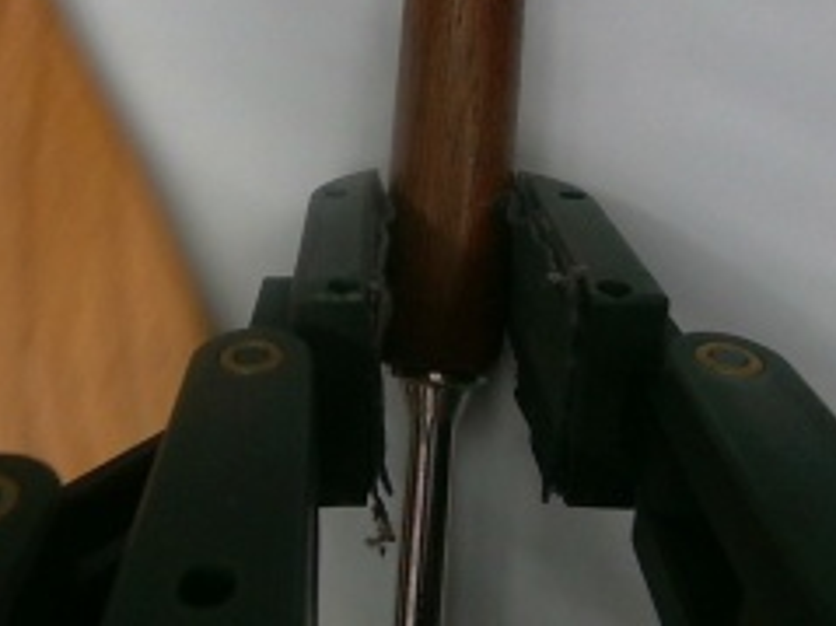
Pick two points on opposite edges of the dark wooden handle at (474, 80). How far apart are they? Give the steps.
Physical size ≈ 1.5 cm
Edges: (401, 76), (517, 83)
Size in pixels = √((517 − 401)² + (83 − 76)²) = 116 px
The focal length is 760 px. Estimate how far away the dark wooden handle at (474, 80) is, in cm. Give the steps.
Depth = focal length × physical size ÷ size in pixels = 760 × 1.5 ÷ 116 = 9.8 cm
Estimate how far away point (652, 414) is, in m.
0.07
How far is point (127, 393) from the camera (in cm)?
10.6
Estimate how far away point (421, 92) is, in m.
0.10
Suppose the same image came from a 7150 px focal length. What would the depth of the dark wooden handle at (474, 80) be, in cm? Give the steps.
Depth = focal length × physical size ÷ size in pixels = 7150 × 1.5 ÷ 116 = 92.5 cm
